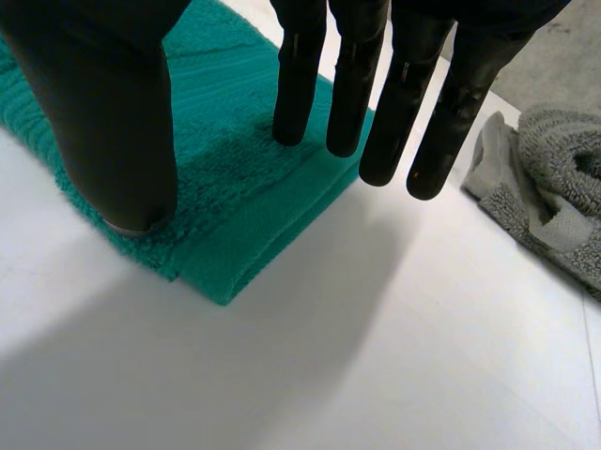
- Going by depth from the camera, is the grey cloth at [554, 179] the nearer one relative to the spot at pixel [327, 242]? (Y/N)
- N.
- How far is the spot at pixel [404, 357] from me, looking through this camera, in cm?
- About 13.8 cm.
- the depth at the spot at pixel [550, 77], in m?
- About 0.529 m.
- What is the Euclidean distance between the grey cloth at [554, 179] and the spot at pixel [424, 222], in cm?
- About 9.1 cm.
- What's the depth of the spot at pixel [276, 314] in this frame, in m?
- About 0.127 m.
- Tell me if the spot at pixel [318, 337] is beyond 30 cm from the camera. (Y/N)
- N.
